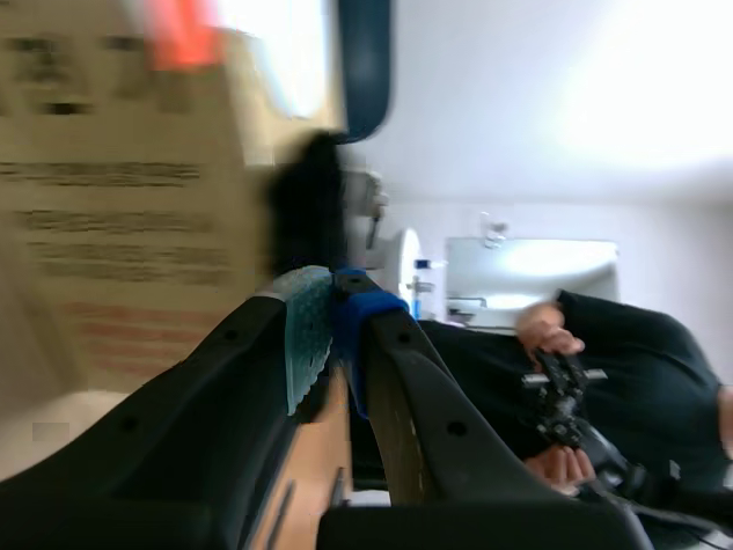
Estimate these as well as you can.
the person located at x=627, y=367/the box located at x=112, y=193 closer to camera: the box
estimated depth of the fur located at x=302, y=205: 139 millimetres
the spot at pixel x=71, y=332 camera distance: 178 millimetres
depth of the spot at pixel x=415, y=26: 1353 millimetres
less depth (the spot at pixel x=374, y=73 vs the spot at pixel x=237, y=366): the spot at pixel x=237, y=366
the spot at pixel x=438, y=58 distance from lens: 1481 millimetres
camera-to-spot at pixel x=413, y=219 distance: 2709 millimetres
